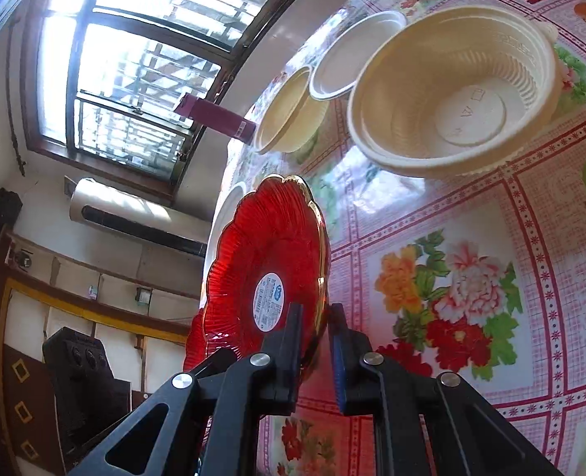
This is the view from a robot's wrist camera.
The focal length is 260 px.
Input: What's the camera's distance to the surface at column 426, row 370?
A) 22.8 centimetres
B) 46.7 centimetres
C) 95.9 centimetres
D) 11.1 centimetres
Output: D)
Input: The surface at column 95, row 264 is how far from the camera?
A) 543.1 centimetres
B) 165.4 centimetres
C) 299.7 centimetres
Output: B)
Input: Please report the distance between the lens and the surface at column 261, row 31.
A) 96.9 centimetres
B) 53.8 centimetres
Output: A)
